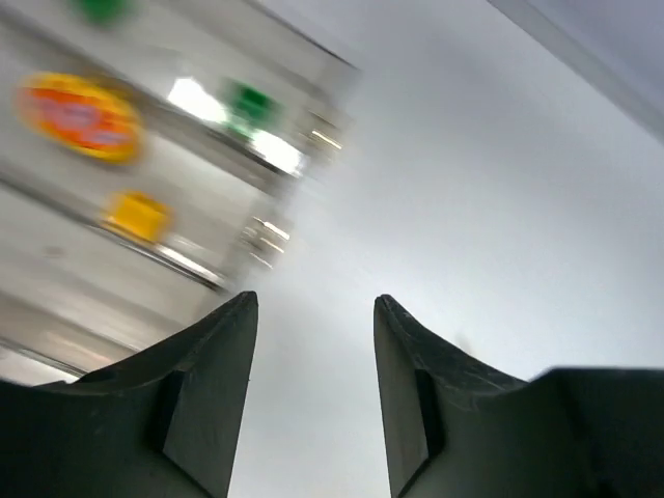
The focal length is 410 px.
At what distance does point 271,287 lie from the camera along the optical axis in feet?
0.996

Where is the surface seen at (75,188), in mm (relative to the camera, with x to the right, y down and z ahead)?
(-168, -45, 267)

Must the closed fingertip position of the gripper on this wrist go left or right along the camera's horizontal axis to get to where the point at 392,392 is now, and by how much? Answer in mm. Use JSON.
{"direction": "right", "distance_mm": 22}

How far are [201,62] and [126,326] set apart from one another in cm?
19.1

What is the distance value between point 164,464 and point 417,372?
48 mm

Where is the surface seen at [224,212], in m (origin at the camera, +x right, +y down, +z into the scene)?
(-0.074, -0.031, 0.290)

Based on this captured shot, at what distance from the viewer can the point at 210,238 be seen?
0.290m

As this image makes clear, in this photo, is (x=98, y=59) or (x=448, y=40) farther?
(x=448, y=40)

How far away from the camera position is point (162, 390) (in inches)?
2.67

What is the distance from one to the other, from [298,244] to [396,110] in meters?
0.128

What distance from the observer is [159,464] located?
6.7cm

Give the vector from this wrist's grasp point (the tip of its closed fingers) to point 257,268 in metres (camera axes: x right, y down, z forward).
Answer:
(-0.046, -0.008, 0.150)

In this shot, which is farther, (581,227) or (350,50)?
(581,227)

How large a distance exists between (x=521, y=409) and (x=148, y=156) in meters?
0.286

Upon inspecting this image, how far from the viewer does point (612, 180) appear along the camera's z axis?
363mm

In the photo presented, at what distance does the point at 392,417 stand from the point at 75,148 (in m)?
0.245

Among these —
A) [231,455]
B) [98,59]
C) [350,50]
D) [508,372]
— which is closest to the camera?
[231,455]

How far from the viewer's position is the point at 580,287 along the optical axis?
36.6 centimetres

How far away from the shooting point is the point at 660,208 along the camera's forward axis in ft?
1.240

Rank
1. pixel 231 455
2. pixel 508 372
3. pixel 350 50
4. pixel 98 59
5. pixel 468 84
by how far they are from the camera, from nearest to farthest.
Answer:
pixel 231 455 → pixel 98 59 → pixel 350 50 → pixel 468 84 → pixel 508 372

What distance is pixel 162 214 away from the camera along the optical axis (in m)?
0.275

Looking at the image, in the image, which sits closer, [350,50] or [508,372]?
[350,50]

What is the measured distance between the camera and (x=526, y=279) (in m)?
0.352

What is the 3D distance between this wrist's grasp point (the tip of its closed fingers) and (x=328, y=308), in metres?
0.168

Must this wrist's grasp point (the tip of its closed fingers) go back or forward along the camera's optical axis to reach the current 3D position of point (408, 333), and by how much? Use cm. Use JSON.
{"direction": "back", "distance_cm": 4.7}

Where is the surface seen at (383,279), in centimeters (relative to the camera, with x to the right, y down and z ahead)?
(4.4, 1.9, 32.3)

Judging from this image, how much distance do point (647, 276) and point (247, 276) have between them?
374 mm
